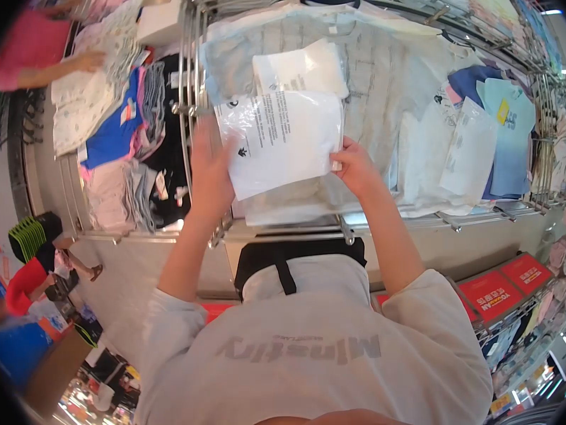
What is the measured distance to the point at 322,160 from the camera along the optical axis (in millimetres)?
406

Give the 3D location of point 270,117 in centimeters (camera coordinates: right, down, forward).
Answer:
(-2.3, -16.4, 35.3)

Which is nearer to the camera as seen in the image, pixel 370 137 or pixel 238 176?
pixel 238 176

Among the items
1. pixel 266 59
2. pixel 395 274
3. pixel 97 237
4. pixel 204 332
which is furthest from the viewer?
pixel 97 237

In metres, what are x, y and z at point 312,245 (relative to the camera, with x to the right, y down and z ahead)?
(0.085, 0.098, 0.630)

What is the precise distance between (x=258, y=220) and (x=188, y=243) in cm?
34.3

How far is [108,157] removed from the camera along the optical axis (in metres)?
0.571

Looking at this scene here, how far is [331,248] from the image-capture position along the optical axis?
2.013 feet

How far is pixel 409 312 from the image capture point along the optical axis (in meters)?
0.293

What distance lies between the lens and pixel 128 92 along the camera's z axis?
45.2 centimetres

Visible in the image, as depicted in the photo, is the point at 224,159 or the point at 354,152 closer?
the point at 224,159

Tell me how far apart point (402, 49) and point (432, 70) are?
127 millimetres

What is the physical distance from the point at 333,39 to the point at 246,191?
48.4 cm

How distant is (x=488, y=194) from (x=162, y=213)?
115.1 centimetres

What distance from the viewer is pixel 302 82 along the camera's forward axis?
516 mm

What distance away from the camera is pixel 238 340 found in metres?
0.290

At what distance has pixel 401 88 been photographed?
46.5 cm

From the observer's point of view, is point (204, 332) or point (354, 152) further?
point (354, 152)

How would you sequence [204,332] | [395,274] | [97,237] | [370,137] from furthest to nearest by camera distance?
[97,237] → [370,137] → [395,274] → [204,332]

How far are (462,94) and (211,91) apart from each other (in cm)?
80.0

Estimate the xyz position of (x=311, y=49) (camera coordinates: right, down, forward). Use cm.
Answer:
(7.2, -43.3, 45.6)

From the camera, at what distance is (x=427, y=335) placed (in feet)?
0.680

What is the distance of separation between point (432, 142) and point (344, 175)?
38.9 cm
